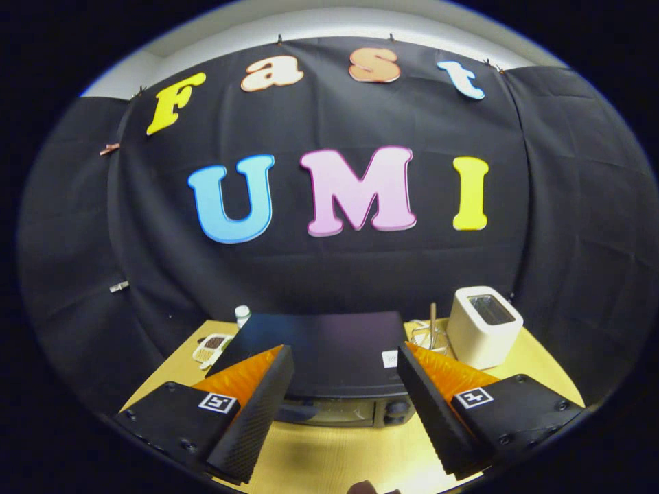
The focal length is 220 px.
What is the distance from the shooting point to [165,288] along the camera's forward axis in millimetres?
773

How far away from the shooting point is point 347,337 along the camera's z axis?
1.140ft

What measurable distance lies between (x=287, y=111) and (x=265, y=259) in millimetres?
631

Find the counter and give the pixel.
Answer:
(340,460)

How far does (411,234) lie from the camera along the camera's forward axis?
766 millimetres

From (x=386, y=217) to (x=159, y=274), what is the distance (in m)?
0.961

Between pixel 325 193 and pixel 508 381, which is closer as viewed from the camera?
pixel 508 381

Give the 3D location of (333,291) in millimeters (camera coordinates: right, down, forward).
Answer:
(15, 188, 820)

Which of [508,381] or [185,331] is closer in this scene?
[508,381]

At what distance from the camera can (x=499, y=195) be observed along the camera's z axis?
718 mm

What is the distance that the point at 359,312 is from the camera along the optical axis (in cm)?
83.7

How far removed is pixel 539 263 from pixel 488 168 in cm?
55.3

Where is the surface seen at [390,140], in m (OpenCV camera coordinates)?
(0.205, -0.433, 0.688)

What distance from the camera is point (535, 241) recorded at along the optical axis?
70.3 centimetres

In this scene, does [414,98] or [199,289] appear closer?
[414,98]

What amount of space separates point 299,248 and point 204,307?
0.509 meters

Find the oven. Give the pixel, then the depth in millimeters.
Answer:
(318, 357), 304 millimeters

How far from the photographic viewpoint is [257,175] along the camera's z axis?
28.42 inches

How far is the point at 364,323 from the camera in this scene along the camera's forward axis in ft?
1.265
